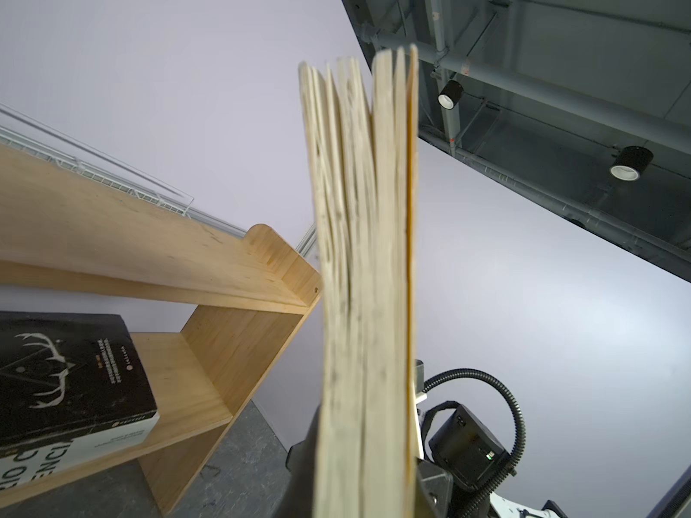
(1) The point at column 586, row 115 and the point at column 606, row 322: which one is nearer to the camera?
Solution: the point at column 606, row 322
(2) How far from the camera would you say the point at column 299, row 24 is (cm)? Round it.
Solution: approx. 59 cm
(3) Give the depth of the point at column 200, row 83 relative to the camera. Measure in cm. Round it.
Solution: approx. 51 cm
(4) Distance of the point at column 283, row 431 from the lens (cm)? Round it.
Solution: approx. 88 cm
